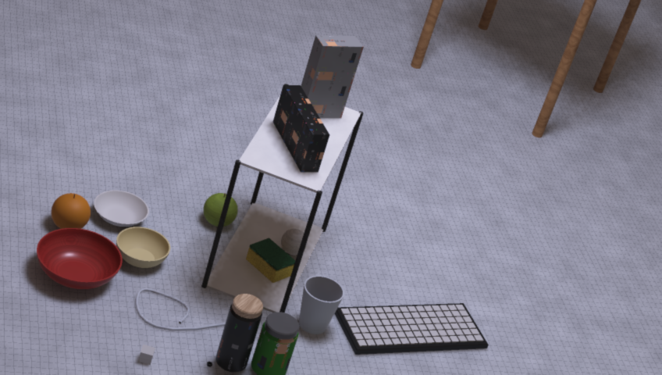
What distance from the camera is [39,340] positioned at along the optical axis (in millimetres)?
2843

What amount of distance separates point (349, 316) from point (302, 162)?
1.189 ft

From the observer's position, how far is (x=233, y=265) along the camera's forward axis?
3.169 meters

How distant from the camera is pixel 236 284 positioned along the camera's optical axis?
3119mm

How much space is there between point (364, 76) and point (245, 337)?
1.268 meters

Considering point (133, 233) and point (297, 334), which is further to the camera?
point (133, 233)

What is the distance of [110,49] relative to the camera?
147.57 inches

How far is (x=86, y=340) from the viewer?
2876mm

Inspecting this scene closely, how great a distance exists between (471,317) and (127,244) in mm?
730

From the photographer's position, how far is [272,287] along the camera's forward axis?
10.315 feet

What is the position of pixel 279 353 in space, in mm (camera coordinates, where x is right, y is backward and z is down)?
(-95, -2875, 310)

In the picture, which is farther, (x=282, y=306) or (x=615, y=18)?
(x=615, y=18)

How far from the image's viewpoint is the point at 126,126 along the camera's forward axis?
349.1cm

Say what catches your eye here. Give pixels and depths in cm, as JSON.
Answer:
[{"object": "keyboard", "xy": [410, 328], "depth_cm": 313.6}]

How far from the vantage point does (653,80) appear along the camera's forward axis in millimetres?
4383

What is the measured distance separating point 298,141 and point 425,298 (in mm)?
511

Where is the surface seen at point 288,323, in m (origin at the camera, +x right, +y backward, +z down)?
(-0.079, -2.879, 0.255)

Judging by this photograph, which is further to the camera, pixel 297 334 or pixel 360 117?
pixel 360 117
